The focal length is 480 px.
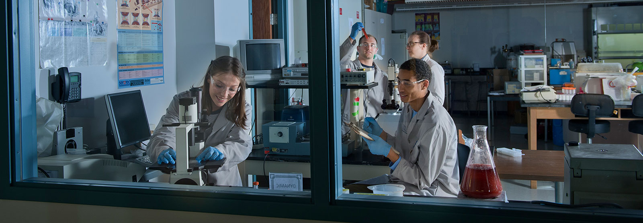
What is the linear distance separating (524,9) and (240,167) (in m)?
2.03

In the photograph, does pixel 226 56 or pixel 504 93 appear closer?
pixel 226 56

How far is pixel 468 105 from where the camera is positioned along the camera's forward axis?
2521 millimetres

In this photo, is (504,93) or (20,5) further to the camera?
(504,93)

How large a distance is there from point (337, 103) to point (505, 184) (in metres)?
1.14

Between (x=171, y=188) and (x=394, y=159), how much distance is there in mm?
1017

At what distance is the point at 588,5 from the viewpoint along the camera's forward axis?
3230 mm

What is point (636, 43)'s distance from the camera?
3662 mm

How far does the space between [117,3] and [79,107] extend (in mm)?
634

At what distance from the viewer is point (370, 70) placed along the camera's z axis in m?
2.53

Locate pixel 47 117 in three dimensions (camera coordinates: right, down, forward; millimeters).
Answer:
(-1194, 27, 2070)

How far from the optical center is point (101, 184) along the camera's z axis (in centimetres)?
146

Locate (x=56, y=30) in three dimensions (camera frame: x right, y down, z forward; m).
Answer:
(-1.25, -0.38, 2.25)

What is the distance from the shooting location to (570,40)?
360 cm

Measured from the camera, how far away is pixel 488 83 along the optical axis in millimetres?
3205

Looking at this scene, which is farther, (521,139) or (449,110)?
(521,139)

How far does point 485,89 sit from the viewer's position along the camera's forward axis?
3127 mm

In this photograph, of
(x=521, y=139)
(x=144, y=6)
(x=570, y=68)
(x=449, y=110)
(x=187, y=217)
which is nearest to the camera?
(x=187, y=217)

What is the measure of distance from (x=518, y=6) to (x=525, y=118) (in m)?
1.26

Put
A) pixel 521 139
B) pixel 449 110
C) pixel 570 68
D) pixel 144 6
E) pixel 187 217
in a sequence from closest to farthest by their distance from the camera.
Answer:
pixel 187 217, pixel 449 110, pixel 144 6, pixel 521 139, pixel 570 68

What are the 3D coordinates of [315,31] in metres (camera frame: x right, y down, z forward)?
(-0.02, -0.21, 1.25)

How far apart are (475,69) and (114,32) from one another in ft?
7.09

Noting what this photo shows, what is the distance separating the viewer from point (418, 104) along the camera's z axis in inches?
80.3
